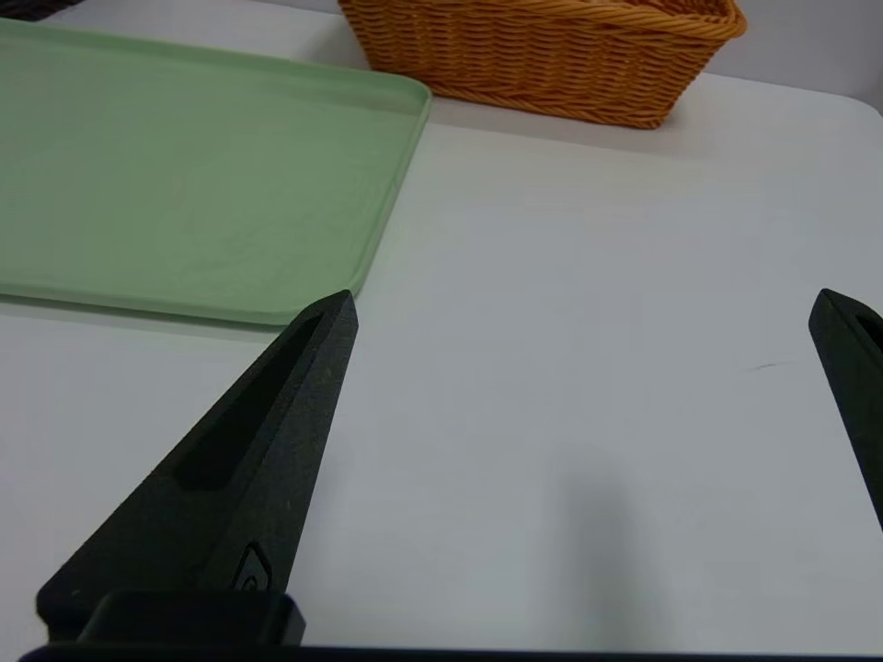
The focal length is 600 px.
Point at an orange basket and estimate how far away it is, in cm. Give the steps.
Pixel: (545, 59)
Edges: (369, 64), (705, 64)
Apparent span = 705 − 369 = 336 px
Actual span ≈ 24.2 cm
Depth = focal length × actual span ÷ apparent span = 600 × 24.2 ÷ 336 = 43.2 cm
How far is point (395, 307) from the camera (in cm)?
27.4
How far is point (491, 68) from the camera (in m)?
0.42
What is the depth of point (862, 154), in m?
0.48
